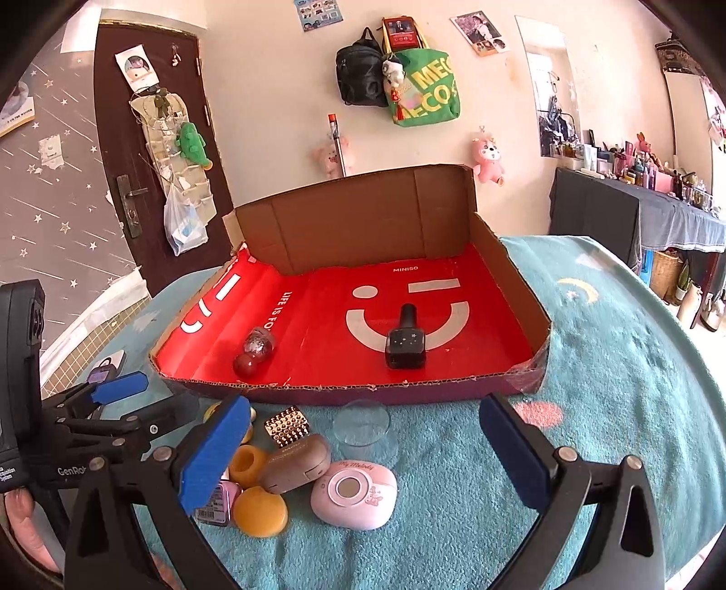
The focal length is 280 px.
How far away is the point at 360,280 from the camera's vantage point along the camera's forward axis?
1.266 feet

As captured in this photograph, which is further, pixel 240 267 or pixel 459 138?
pixel 459 138

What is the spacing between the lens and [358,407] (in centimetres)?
17.9

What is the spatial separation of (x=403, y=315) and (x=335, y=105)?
1.31 meters

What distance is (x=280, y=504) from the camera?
14.0 centimetres

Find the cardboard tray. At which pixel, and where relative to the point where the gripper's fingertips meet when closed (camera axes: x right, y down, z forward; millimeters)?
[512, 283], offset (127, -64, 85)

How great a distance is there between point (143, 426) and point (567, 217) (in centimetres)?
163.5

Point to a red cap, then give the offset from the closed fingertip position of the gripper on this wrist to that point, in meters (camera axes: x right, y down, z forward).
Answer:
(247, 365), offset (-0.116, 0.013, 0.124)

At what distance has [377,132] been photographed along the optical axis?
114.4cm

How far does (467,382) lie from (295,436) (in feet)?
0.42

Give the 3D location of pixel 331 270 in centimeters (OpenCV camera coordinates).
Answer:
(-5.0, -6.8, 42.1)

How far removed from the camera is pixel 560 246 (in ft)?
1.26

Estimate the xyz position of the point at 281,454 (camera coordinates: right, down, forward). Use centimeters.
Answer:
(-5.5, 9.3, 16.3)

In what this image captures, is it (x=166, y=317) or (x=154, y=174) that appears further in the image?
(x=154, y=174)

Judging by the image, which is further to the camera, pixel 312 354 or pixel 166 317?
pixel 166 317

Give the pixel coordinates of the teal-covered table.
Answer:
[613,363]

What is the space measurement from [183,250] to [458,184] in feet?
3.66

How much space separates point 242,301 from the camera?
0.36 m

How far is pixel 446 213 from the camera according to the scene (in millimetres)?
355

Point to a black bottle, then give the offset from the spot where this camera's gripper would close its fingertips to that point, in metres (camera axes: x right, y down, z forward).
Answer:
(405,341), offset (0.034, -0.014, 0.107)

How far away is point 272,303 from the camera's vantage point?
382mm
